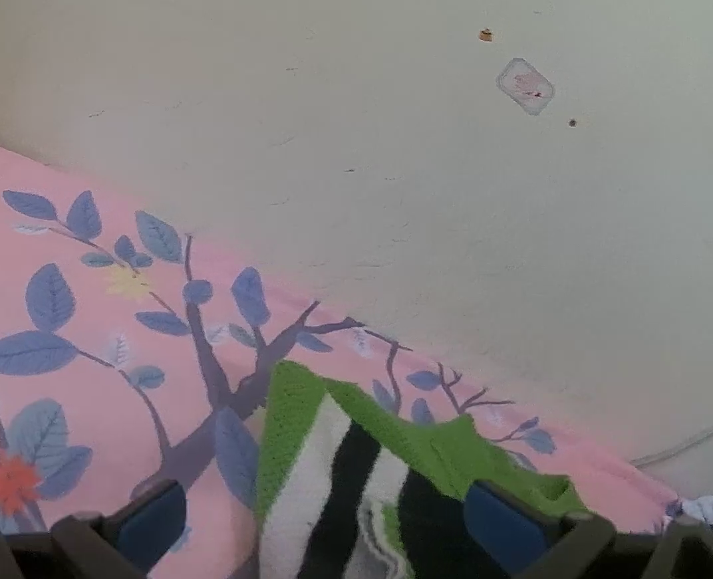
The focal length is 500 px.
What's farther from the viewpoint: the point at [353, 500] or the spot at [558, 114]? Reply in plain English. That's the spot at [558, 114].
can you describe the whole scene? a pink fabric printed with blue leaves, purple-grey branches and a few flowers lies against a scuffed, pale wall. a fuzzy-looking cloth with green, white and black on it sits at the bottom, between two dark gripper fingers. there are also a few small marks and a little pale patch on the wall.
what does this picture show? a green, white and black striped cloth between two gripper fingers, on a pink sheet with a leafy branch print next to a pale wall.
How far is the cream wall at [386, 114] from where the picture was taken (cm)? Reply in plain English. I'd say 28.2 centimetres.
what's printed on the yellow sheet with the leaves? the sheet is pink, not yellow; it has branches, leaves and flowers on it
